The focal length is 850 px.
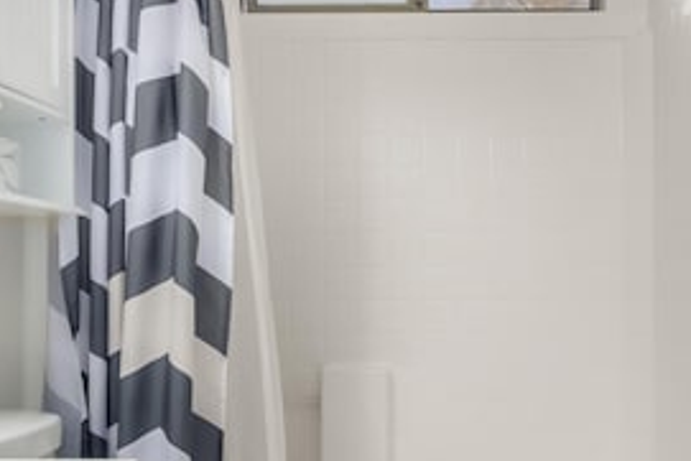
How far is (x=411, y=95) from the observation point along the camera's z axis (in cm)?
267

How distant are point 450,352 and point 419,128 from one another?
704 millimetres

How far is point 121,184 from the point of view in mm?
1720

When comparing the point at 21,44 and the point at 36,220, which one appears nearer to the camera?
the point at 21,44

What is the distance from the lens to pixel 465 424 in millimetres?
2595

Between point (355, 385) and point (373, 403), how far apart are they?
8 centimetres

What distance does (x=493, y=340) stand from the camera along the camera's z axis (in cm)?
261

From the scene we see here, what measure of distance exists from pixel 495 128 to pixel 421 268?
493 millimetres

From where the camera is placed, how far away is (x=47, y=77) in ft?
5.21

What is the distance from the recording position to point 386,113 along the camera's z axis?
2684 mm

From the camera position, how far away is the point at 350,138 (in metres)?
2.70

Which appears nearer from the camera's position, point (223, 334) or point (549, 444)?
point (223, 334)

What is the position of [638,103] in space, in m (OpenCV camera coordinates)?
(0.90, -0.39, 2.54)

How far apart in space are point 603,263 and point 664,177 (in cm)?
37

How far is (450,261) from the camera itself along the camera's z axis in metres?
2.64

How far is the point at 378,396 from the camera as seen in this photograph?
2560 mm

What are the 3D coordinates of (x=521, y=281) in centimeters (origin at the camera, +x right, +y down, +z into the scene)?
(55, 16, 261)

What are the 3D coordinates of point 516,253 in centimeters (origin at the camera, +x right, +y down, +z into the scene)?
(53, 7, 261)

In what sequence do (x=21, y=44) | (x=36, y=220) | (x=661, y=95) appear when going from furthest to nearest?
(x=661, y=95), (x=36, y=220), (x=21, y=44)

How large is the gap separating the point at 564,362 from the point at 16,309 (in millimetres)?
1555

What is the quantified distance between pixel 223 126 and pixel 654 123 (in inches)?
53.9

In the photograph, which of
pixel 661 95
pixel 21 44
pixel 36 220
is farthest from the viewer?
pixel 661 95

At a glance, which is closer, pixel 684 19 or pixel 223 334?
pixel 223 334
